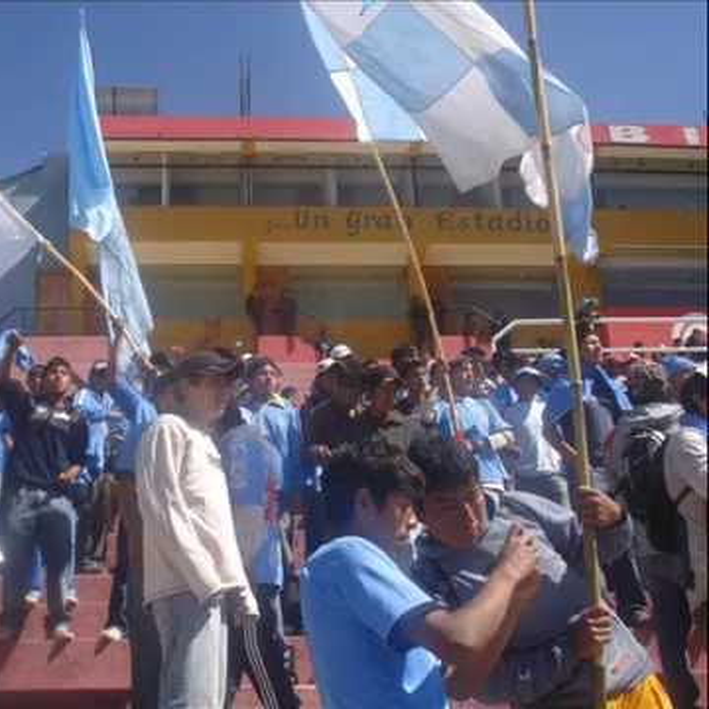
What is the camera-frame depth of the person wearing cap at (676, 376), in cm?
553.5
